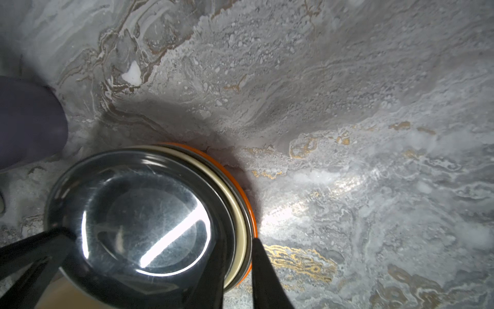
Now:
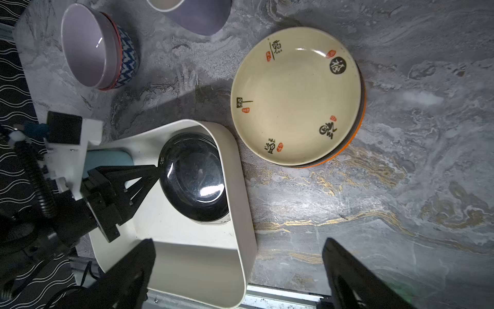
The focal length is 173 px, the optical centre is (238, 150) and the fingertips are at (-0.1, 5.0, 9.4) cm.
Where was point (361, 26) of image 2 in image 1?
[213, 108]
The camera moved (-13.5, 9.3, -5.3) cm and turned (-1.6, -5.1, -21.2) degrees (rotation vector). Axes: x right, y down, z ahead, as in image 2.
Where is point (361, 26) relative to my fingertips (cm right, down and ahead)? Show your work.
Match in image 1: (213, 108)
Lens distortion: small
Without the rotation = (213, 108) rotated by (1.6, 5.1, 21.2) degrees = (246, 100)
Parallax in x = 246 − 361 = -115 px
Pixels from centre = 246 − 238 = 8 px
Depth = (focal length × move right − pixels from centre × move ahead) / parallax = (173 × (-13.5) − 8 × (-5.3)) / (-115) = (-2335.5 − (-42.4)) / (-115) = -2293.1 / (-115) = 19.9 cm
Right of the camera ≈ 14.2 cm
Down from the camera ≈ -13.3 cm
From the fingertips = (right, down, depth) − fingertips = (14.2, -13.3, 19.9) − (-0.1, 5.0, 9.4) = (14.3, -18.3, 10.5) cm
Is that point where the fingertips would close? no
